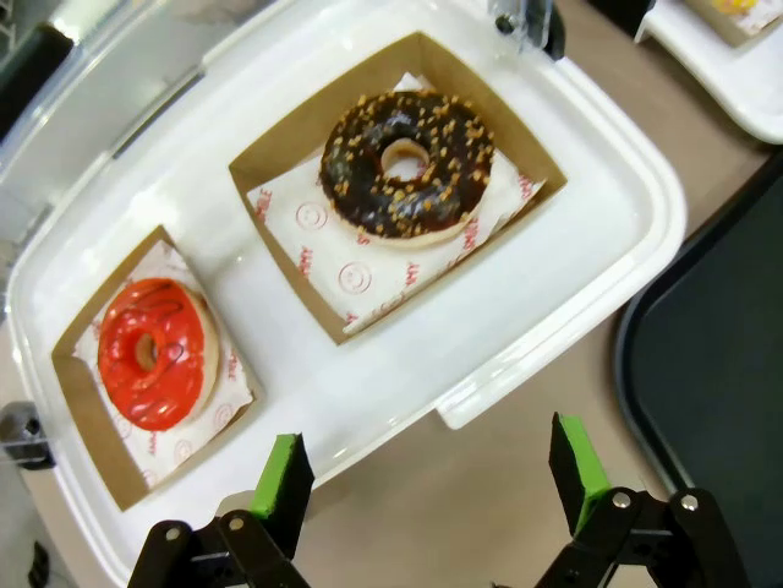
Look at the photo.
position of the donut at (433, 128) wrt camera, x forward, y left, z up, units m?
(0.219, -0.022, 0.090)

